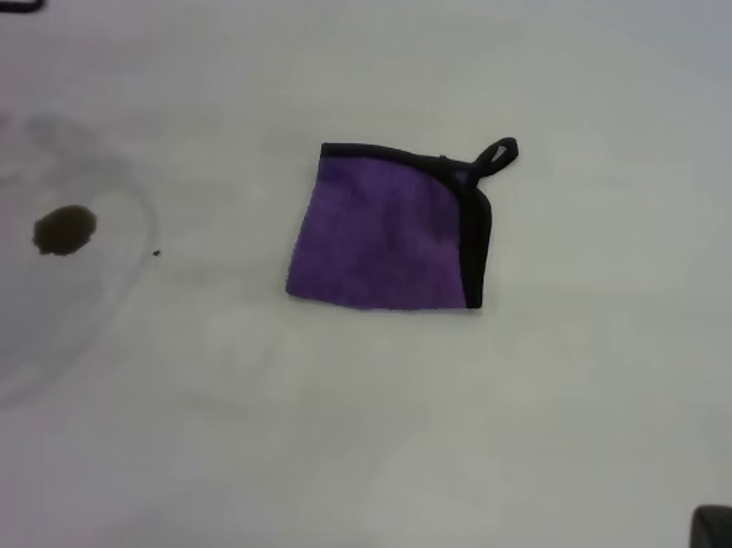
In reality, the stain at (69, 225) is 0.038 metres wide.
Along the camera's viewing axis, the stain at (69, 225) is 0.570 metres out.
